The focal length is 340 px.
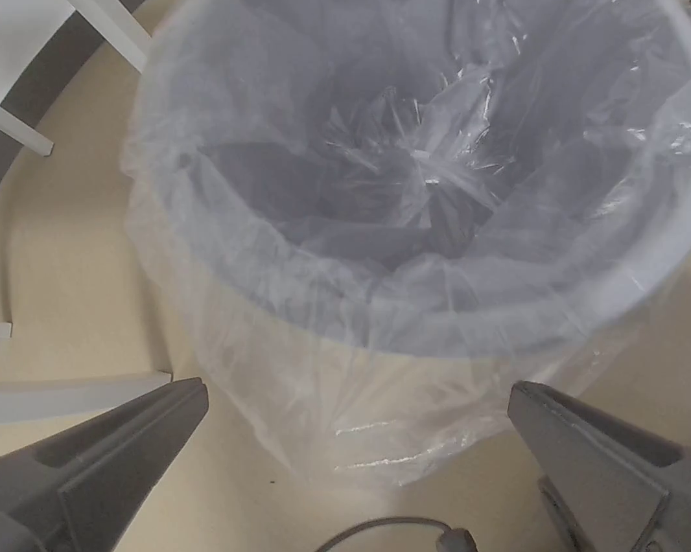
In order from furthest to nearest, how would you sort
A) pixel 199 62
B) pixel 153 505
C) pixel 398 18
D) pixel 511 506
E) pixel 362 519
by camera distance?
pixel 153 505, pixel 362 519, pixel 511 506, pixel 398 18, pixel 199 62

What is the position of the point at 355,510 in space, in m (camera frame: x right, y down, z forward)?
(0.008, 0.228, 0.294)

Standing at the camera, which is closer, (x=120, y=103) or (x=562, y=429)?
(x=562, y=429)

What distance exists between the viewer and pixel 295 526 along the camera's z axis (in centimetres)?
30.4

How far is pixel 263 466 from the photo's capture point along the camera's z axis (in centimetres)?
31.9

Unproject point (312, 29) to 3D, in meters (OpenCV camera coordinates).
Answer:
(-0.020, -0.144, 0.163)

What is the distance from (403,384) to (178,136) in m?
0.26

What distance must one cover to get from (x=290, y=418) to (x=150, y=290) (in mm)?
222

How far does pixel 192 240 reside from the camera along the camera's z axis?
9.8cm

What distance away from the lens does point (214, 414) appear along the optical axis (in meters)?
0.34

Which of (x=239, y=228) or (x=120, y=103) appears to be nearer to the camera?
(x=239, y=228)

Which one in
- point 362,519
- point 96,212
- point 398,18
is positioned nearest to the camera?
point 398,18

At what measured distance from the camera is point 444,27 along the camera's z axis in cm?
17.9

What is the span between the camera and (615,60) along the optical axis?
0.11m

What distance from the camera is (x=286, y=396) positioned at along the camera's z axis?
32.4cm

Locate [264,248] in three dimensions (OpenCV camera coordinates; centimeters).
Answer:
(-2.3, -0.8, 9.5)

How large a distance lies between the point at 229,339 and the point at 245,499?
0.17 metres

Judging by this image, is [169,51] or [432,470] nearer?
[169,51]

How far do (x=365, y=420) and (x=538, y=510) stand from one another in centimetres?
18.7

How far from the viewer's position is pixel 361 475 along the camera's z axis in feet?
0.98

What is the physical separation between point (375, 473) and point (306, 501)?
0.251 feet

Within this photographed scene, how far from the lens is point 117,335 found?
14.79 inches

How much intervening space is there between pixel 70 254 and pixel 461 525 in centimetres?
58.8
